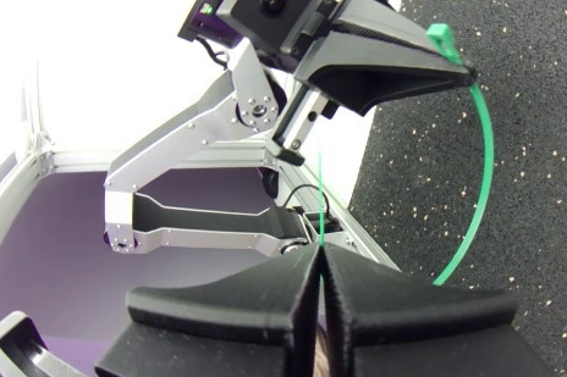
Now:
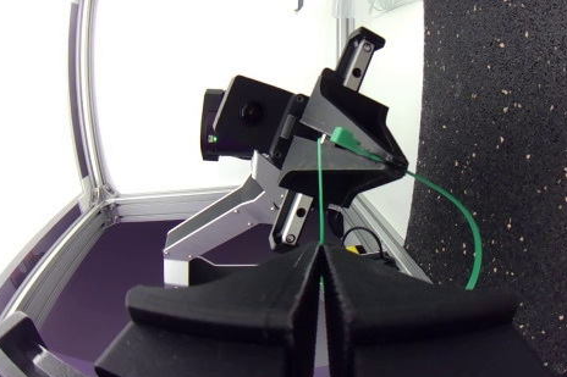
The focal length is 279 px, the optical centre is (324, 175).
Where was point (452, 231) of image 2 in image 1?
[403, 195]
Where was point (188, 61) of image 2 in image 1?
[147, 2]
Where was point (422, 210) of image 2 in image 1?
[371, 173]
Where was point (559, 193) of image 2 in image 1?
[515, 168]
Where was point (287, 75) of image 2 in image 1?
hidden
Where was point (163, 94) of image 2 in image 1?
[114, 34]
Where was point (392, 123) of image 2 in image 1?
hidden
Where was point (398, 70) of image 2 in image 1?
hidden
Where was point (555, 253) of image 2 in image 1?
[507, 220]
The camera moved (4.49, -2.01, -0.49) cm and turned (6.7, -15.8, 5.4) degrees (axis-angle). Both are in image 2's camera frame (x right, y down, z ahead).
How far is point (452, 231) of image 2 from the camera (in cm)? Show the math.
Match in image 1: (403, 195)
Lens distortion: too large to triangulate
Depth by eye ~ 34.2 cm
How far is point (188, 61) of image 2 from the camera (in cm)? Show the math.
Match in image 1: (147, 2)
Lens distortion: too large to triangulate
Depth by eye ~ 62.2 cm
